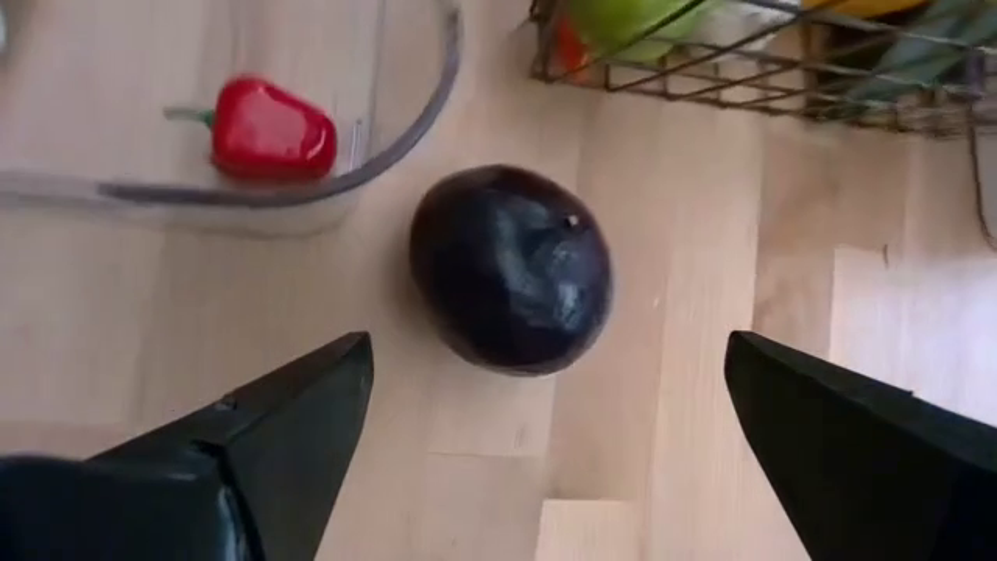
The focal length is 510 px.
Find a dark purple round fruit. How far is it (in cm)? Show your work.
Position in the image: (511, 268)
Endpoints: (467, 170), (561, 370)
Size in the image = √((561 - 467)² + (370 - 170)²) = 221 px
Physical size ≈ 6.6 cm
Depth = focal length × physical size / size in the image = 510 × 6.6 / 221 = 15.2 cm
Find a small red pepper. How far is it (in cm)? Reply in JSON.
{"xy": [274, 133], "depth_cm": 15.1}
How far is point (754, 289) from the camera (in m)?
0.230
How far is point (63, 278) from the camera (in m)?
0.149
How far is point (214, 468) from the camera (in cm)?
5.8
